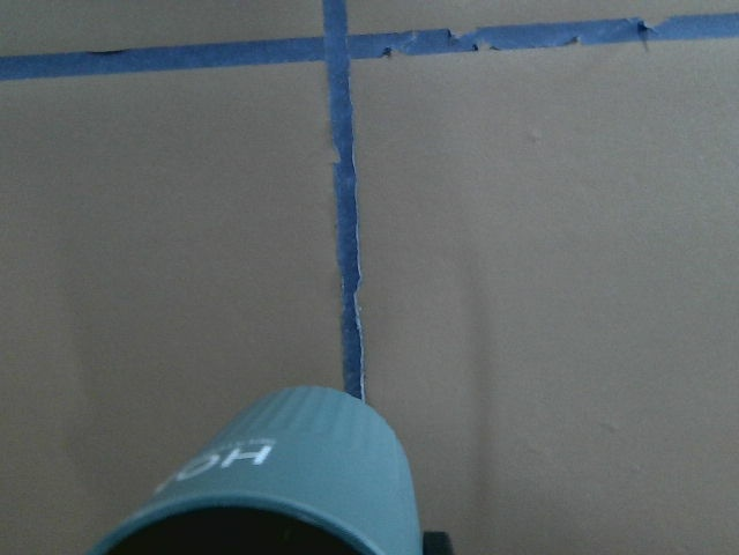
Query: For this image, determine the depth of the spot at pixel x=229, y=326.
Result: 225 millimetres
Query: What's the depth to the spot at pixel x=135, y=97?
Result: 222 millimetres
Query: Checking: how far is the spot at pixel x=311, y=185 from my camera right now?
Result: 223 millimetres
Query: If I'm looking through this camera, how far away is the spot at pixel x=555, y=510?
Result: 228 millimetres
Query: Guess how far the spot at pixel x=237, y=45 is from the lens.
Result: 221 millimetres
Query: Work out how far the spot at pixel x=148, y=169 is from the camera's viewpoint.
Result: 223 millimetres
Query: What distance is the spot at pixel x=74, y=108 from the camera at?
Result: 222 millimetres
